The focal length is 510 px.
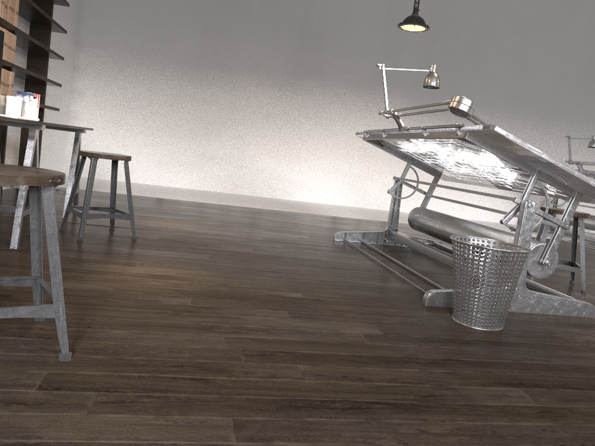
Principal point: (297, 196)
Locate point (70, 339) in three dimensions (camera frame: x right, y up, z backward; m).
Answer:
(-0.71, -0.45, -1.61)

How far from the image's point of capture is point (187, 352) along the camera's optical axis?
1.62 meters

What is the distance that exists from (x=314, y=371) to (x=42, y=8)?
15.8 ft

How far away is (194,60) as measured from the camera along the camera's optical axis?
7.06m

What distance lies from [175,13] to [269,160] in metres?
2.37

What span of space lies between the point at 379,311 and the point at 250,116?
17.4 feet

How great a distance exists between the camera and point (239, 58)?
23.6 ft

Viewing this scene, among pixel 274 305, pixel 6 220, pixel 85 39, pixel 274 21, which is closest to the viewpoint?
pixel 274 305

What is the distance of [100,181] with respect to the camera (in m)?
6.67

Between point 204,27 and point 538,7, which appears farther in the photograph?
point 538,7

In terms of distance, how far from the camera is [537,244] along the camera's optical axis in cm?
275

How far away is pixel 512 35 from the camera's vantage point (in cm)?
794

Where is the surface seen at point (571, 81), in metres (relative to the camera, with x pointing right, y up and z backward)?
(4.37, 1.84, -8.21)

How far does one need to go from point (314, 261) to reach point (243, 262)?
0.52 metres

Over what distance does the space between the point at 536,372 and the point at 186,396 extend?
1.24m

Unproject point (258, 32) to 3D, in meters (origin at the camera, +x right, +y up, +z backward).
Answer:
(-0.55, 2.29, -7.19)

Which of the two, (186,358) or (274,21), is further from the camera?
(274,21)

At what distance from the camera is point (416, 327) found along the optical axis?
218 centimetres

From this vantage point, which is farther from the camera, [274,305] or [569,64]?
[569,64]

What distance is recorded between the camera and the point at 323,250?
12.3 feet

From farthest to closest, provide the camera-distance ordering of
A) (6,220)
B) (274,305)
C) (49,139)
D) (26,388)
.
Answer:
(49,139) → (6,220) → (274,305) → (26,388)

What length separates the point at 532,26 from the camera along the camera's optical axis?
7984 millimetres

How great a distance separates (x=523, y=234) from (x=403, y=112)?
5.33m
